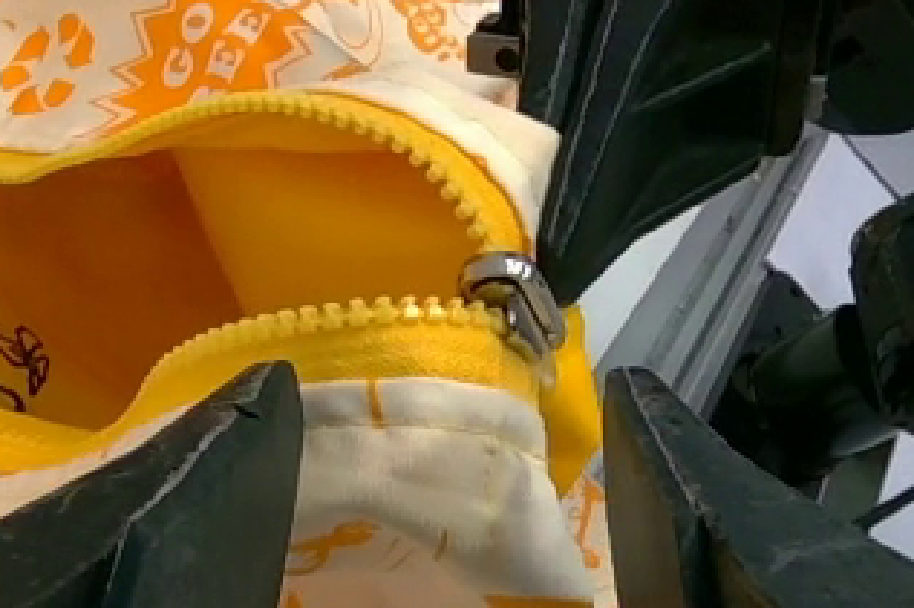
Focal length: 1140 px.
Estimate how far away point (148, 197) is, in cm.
35.5
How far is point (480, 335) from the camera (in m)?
0.163
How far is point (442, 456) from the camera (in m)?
0.158
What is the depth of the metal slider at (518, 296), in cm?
18.2
